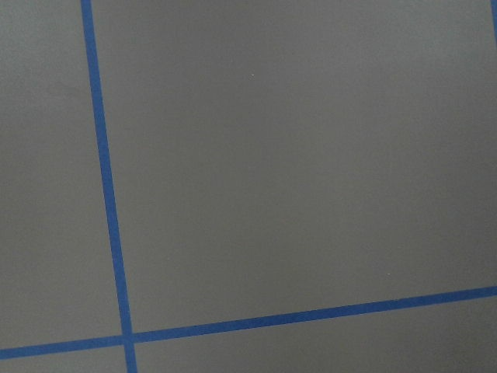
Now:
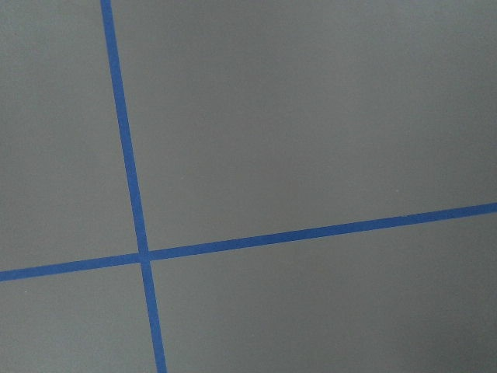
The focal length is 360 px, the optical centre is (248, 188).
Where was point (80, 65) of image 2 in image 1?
[68, 145]
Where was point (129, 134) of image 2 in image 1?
[115, 213]
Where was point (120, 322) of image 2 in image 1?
out of view
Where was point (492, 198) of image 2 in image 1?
[487, 282]
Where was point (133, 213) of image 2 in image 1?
[118, 294]
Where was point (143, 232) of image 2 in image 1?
[127, 314]
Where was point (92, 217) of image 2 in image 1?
[76, 298]
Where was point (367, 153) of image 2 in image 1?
[358, 235]
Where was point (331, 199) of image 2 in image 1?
[320, 281]
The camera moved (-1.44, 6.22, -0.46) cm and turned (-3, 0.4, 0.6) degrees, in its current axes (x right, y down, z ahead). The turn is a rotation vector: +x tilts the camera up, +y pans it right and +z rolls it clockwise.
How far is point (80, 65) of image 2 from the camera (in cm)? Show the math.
Match in image 1: (68, 145)
Lens distortion: small
Corrected for the turn = (68, 145) rotated by (3, -0.4, -0.6) degrees = (63, 127)
Shift in y = 127 - 65 = 62 px
Pixels from centre = 127 - 188 = -61 px
Depth = (focal length * move down - pixels from centre * move ahead) / shift = (360 * 6.22 - (-61) * (-0.46)) / 62 = (2239.2 - 28.06) / 62 = 2211.14 / 62 = 35.7 cm
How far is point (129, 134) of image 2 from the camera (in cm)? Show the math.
Match in image 1: (115, 213)
Lens distortion: small
Corrected for the turn = (115, 213) rotated by (3, -0.4, -0.6) degrees = (113, 196)
Shift in y = 196 - 134 = 62 px
Pixels from centre = 196 - 188 = 8 px
Depth = (focal length * move down - pixels from centre * move ahead) / shift = (360 * 6.22 - 8 * (-0.46)) / 62 = (2239.2 - (-3.68)) / 62 = 2242.88 / 62 = 36.2 cm
